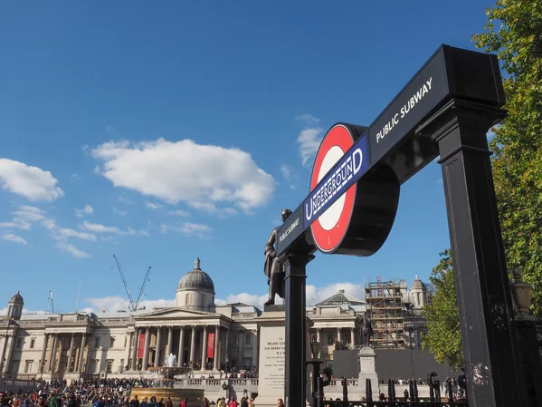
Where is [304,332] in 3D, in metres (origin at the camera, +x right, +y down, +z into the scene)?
(0.52, 1.99, 6.97)

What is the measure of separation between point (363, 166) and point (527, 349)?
235 centimetres

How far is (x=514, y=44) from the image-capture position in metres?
15.5

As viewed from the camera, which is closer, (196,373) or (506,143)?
(506,143)

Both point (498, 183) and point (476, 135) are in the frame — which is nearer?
point (476, 135)

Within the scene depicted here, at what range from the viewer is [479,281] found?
2.99m

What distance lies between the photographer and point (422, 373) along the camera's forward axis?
46.4 metres

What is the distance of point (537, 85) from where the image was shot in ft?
45.1

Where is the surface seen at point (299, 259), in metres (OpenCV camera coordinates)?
(0.46, 0.92, 7.40)

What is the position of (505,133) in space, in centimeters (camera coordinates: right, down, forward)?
(802, -238, 1544)

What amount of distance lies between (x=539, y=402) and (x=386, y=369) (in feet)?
154

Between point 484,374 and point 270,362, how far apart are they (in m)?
12.0

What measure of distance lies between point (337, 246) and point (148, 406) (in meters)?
23.0

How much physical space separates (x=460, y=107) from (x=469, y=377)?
189 cm

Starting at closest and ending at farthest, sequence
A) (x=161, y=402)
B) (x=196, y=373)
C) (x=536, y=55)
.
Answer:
1. (x=536, y=55)
2. (x=161, y=402)
3. (x=196, y=373)

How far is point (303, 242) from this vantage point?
7038 mm

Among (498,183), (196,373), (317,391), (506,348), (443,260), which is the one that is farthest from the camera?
(196,373)

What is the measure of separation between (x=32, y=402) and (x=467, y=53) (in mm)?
40687

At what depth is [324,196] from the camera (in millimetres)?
5659

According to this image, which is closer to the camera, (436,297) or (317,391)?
(317,391)

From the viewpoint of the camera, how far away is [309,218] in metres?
6.23

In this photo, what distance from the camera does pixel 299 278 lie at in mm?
7355

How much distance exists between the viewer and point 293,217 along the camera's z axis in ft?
23.2
